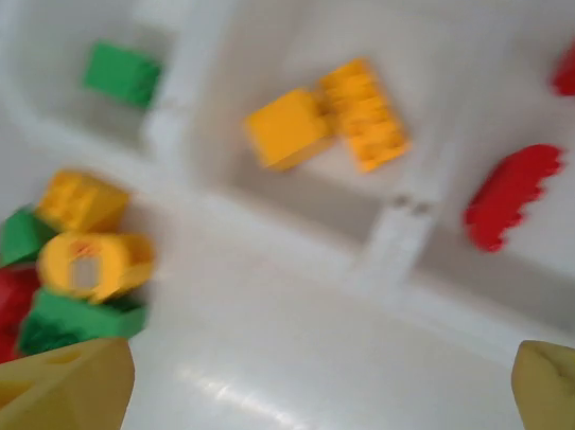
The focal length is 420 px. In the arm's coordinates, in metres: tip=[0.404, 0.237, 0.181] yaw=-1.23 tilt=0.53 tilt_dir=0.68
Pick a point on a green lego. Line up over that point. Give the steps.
Green lego: pixel (124, 73)
Spot straight below the gripper: (366, 284)
Gap right in the picture ≈ -0.150 m
Gap up in the picture ≈ 0.121 m
Picture right, in the arm's axes = (cos(yaw), sin(yaw)) = (cos(-1.23), sin(-1.23)) = (0.334, -0.942)
Picture up, in the arm's axes = (-sin(yaw), cos(yaw)) = (0.942, 0.334)
Move = gap right * picture right + gap up * picture up = -0.150 * (0.334, -0.942) + 0.121 * (0.942, 0.334) = (0.064, 0.182) m
Goal = tip + move = (0.404, 0.237) + (0.064, 0.182) = (0.468, 0.419) m
Distance to move = sqrt(0.064^2 + 0.182^2) = 0.193 m
Lined up before moving (within 0.02 m)? 0.193 >= 0.02, so no
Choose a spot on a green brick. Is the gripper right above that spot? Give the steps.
Green brick: pixel (61, 321)
Spot straight below the gripper: (366, 284)
Gap right in the picture ≈ -0.199 m
Gap up in the picture ≈ -0.035 m
Picture right, in the arm's axes = (cos(yaw), sin(yaw)) = (cos(-1.23), sin(-1.23)) = (0.334, -0.942)
Picture up, in the arm's axes = (-sin(yaw), cos(yaw)) = (0.942, 0.334)
Move = gap right * picture right + gap up * picture up = -0.199 * (0.334, -0.942) + (-0.035) * (0.942, 0.334) = (-0.099, 0.176) m
Goal = tip + move = (0.404, 0.237) + (-0.099, 0.176) = (0.305, 0.413) m
Distance to move = sqrt((-0.099)^2 + 0.176^2) = 0.202 m
Lined up (within 0.02 m)? 0.202 >= 0.02, so no
